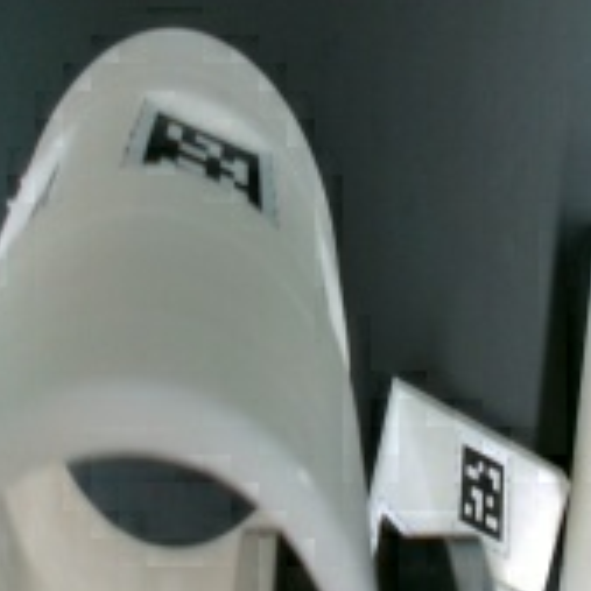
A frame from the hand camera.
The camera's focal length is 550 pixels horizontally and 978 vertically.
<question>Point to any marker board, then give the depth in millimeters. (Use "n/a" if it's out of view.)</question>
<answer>(484, 473), 249 millimeters</answer>
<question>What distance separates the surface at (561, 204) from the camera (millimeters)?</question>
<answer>249 millimeters</answer>
